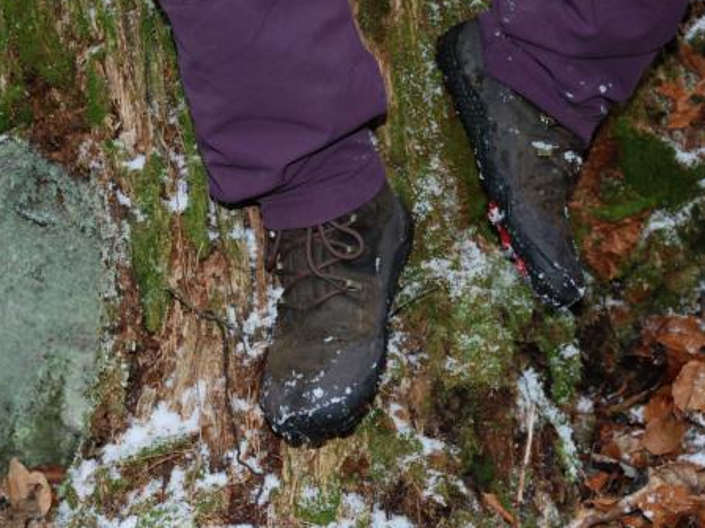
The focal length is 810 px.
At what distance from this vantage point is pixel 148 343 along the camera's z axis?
2364 millimetres

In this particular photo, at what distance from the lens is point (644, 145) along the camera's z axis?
2.95 meters

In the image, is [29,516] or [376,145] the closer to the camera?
[29,516]

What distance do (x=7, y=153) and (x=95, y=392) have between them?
2.45ft

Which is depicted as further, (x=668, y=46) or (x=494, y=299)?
(x=668, y=46)

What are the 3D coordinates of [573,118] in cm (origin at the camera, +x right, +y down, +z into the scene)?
(65, -43, 238)

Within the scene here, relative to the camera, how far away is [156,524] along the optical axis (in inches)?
86.3

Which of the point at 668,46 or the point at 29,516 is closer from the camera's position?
the point at 29,516

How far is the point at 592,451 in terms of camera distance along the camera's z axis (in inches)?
105

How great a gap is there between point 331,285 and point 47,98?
101 cm

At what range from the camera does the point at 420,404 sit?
7.86ft

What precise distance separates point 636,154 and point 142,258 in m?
1.79

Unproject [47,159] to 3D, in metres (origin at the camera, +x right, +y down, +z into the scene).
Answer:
(-0.90, -0.31, 2.43)

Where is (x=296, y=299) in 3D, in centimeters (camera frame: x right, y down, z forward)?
(-16, 10, 231)

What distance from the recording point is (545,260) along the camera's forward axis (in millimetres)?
2354

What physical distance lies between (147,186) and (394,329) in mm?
851

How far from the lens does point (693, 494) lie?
242 cm

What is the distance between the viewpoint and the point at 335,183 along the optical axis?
7.26 feet

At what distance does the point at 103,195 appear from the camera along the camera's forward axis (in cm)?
243

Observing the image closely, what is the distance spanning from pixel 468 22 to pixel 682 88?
104 cm

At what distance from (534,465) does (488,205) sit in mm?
814
